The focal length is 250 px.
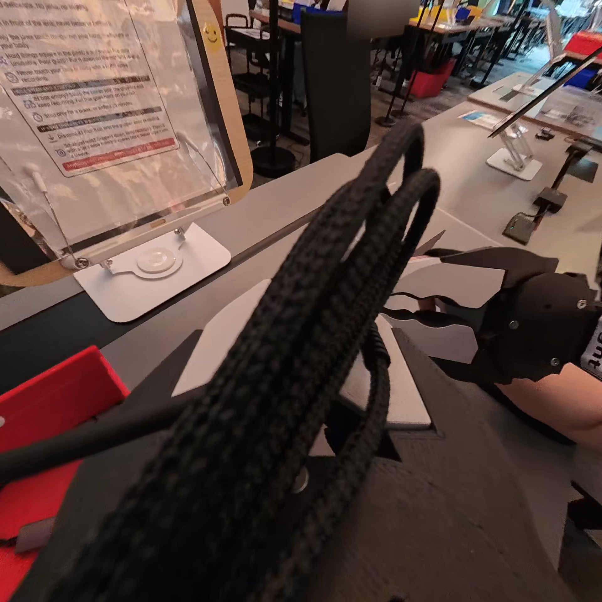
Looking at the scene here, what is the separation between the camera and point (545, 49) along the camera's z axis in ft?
15.906

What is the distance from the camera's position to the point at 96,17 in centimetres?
22.9

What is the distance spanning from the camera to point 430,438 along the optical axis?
62 mm

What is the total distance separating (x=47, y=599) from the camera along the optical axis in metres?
0.037

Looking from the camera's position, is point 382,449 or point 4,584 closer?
point 382,449

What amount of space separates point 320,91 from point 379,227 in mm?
1021

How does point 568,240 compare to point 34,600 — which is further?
point 568,240

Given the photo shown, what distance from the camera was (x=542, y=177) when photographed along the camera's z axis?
94.7cm

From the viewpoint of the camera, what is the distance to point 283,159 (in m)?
2.042

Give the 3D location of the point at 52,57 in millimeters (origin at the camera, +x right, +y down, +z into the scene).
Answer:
(-216, -212, 220)

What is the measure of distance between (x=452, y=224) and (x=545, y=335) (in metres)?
0.514

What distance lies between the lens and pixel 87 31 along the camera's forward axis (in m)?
0.228

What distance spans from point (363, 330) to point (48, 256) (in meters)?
0.344

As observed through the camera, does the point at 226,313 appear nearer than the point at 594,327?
Yes

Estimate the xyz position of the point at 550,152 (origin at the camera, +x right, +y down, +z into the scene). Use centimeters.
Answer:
(109.8, -65.3, 111.2)

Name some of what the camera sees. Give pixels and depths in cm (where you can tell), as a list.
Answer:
- cable coil [325,325]
- bin [49,407]: 25.7 cm

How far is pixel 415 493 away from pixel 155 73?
403mm

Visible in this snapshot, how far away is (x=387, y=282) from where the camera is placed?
0.075 m
